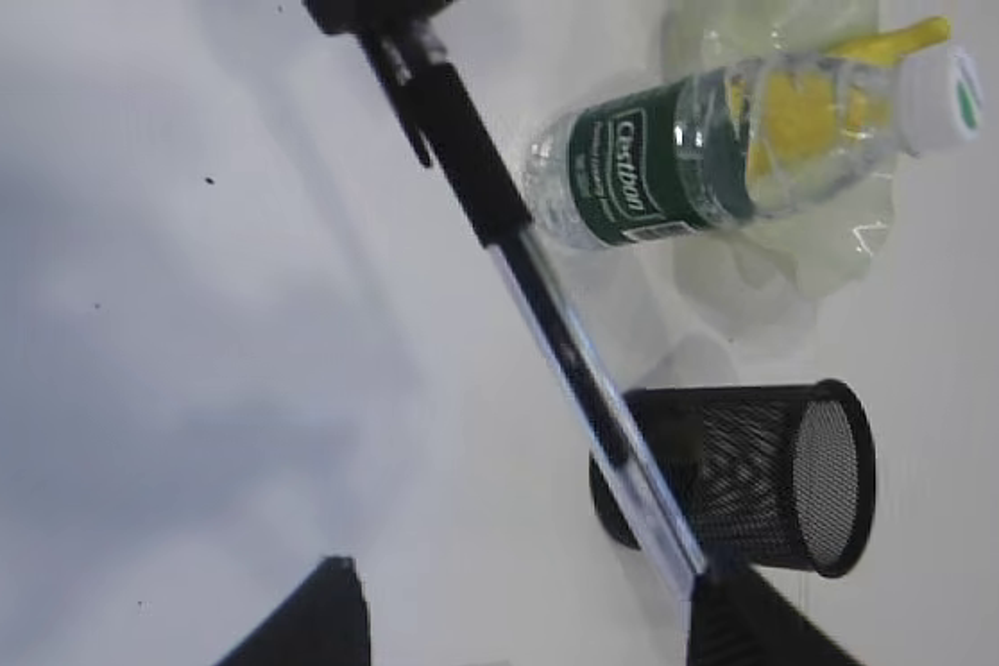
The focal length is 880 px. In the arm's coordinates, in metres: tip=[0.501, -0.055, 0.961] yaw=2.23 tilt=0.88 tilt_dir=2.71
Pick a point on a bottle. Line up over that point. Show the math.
Bottle: at (675, 151)
Going straight down, the gripper lands at: (24, 461)
Error right in the image ≈ 0.206 m
Error up in the image ≈ 0.105 m
Image right, in the arm's axes = (cos(yaw), sin(yaw)) = (cos(2.23), sin(2.23)) = (-0.612, 0.790)
Image up, in the arm's axes = (-sin(yaw), cos(yaw)) = (-0.790, -0.612)
Move = error right * image right + error up * image up = 0.206 * (-0.612, 0.790) + 0.105 * (-0.790, -0.612) = (-0.209, 0.098) m
Target = tip + move = (0.501, -0.055) + (-0.209, 0.098) = (0.292, 0.043) m
Distance to move = sqrt((-0.209)^2 + 0.098^2) = 0.231 m
Lined up already (within 0.02 m)? 0.231 >= 0.02, so no
